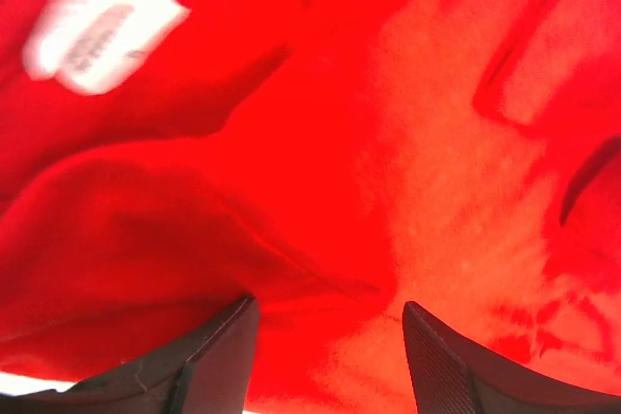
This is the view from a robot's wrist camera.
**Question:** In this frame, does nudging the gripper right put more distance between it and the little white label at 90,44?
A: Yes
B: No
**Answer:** A: Yes

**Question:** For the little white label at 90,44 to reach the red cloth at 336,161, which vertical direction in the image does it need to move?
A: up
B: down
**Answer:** B: down

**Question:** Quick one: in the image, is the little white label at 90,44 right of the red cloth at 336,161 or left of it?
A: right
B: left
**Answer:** B: left

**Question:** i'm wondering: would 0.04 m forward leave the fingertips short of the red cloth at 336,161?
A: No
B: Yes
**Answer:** A: No

